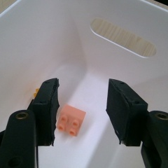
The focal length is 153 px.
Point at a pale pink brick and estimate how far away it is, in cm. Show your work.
Pixel: (72, 120)
Endpoints: (65, 131), (75, 107)
Size in pixels = √((75 − 65)² + (131 − 107)²) = 26 px
Actual size ≈ 3.7 cm
Distance = focal length × actual size ÷ size in pixels = 153 × 3.7 ÷ 26 = 21.8 cm
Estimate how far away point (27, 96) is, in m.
0.234
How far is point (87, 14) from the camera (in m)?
0.177
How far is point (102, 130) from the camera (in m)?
0.229
